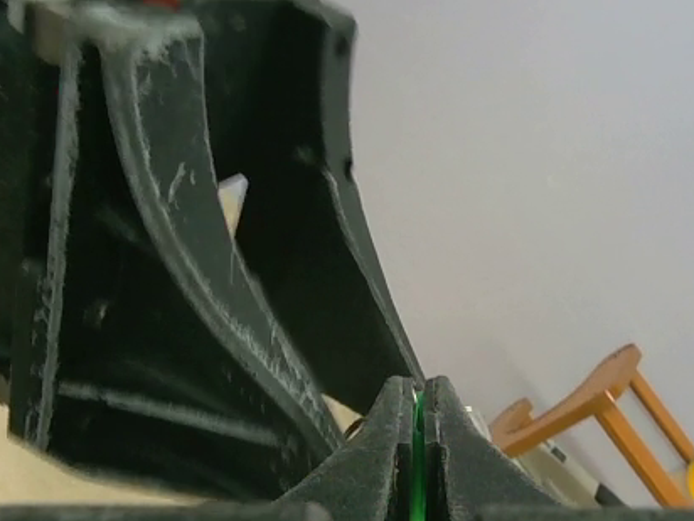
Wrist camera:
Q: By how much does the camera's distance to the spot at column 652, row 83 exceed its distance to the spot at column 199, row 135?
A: 45.1 cm
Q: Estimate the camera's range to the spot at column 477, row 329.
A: 71.8 cm
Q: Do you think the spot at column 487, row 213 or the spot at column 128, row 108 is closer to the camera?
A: The spot at column 128, row 108
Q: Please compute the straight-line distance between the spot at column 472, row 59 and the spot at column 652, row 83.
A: 17.7 cm
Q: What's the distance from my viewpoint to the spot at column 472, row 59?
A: 66.7 cm
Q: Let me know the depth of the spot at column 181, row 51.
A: 12.1 cm
